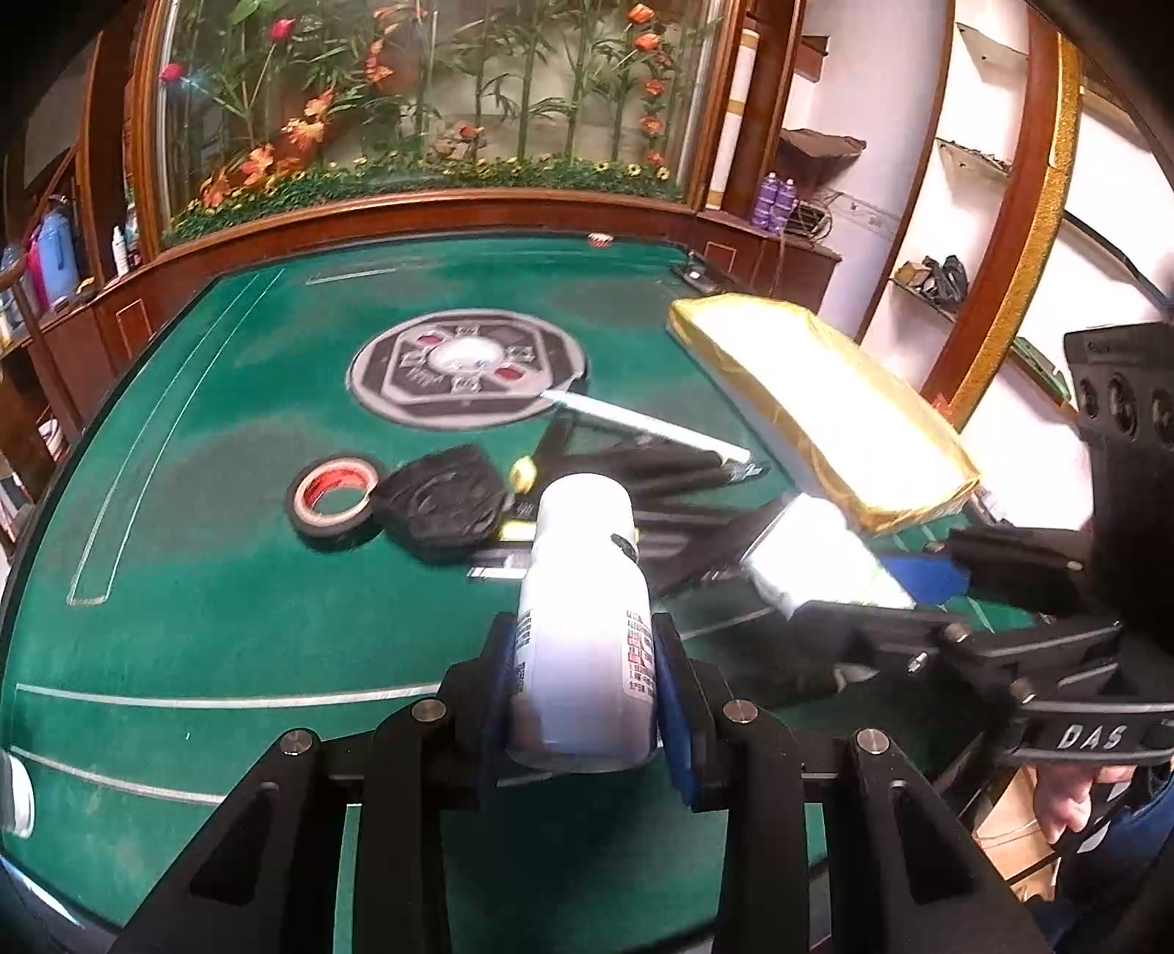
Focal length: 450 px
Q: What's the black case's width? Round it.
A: 2 inches
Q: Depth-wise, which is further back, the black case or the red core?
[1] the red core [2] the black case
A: [1]
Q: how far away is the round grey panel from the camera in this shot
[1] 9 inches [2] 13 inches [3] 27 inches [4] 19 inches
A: [2]
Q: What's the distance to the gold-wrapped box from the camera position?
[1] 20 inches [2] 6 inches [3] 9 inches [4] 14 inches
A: [4]
